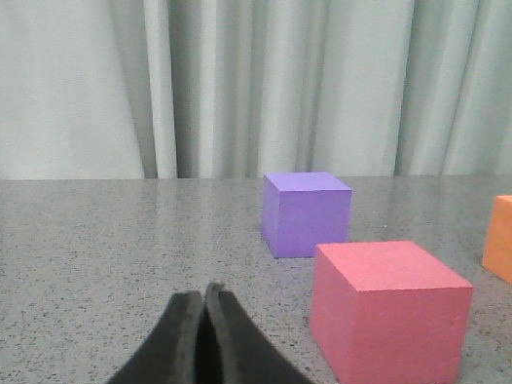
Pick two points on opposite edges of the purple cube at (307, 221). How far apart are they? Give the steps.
Real size ≈ 7.7 cm
Opposite edges: (307, 172), (307, 256)
Apparent size = 256 − 172 = 84 px
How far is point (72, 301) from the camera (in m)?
0.33
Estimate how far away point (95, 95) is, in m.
0.62
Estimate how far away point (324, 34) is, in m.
0.63
